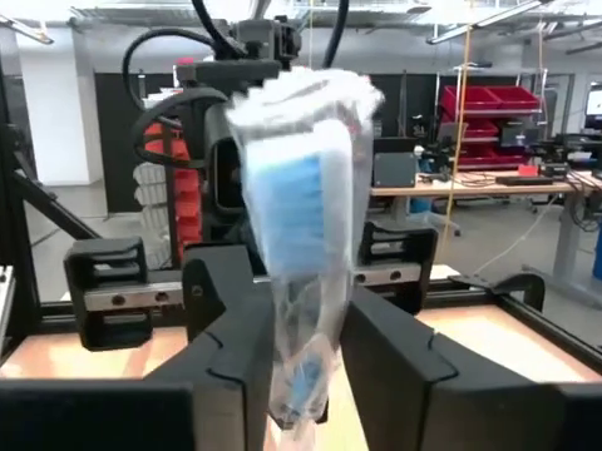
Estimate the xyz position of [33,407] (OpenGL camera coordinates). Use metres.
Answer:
(-0.023, -0.016, -0.032)

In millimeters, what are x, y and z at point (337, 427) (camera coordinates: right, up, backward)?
(35, -200, -401)

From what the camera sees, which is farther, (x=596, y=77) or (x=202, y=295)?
(x=596, y=77)

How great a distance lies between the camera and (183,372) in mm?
59

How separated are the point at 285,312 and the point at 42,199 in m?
0.542

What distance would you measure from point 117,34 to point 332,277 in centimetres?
522.6

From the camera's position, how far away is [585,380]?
0.494 metres

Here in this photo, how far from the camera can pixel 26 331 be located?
1.773ft

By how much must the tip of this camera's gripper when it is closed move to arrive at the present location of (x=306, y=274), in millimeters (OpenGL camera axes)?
(0, 8, 17)

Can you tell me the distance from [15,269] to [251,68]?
48.8cm

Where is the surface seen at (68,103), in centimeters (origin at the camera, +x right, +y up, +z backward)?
(-267.4, 140.6, -440.5)

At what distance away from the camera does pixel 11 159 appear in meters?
0.491

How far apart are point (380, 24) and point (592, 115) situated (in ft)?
8.554

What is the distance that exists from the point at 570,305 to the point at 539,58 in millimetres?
3715

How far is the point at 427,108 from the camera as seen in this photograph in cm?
499.7

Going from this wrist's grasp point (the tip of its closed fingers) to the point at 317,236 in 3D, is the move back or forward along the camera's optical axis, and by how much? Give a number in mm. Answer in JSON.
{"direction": "back", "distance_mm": 19}

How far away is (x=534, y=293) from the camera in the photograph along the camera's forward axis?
69.2cm

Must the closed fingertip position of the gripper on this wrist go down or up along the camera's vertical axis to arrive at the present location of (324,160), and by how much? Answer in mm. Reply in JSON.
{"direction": "up", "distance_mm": 32}

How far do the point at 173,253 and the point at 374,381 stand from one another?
2680 mm

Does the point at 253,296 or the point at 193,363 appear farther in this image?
the point at 253,296

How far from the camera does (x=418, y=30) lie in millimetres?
4944

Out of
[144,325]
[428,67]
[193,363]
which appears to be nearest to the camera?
[193,363]

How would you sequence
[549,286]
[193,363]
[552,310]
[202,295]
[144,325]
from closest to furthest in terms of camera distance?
[193,363] < [202,295] < [144,325] < [552,310] < [549,286]

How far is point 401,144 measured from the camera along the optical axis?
2.246m

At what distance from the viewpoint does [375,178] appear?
223.7 centimetres

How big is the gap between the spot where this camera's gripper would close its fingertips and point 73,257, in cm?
12.6
